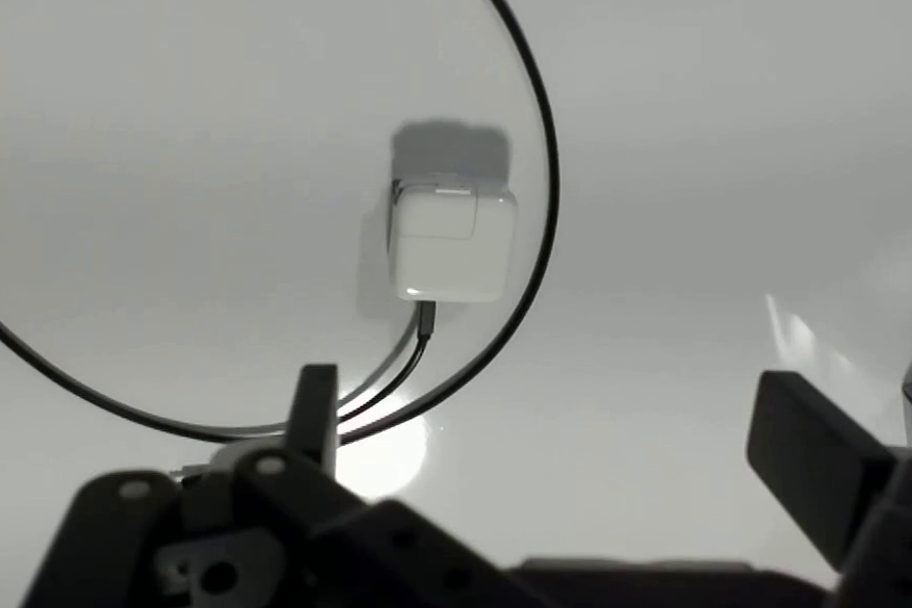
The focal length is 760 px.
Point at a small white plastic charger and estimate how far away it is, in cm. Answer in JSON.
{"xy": [453, 213], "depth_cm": 28.2}
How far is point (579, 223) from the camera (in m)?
0.321
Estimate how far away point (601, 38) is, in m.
0.290
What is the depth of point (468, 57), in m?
0.290
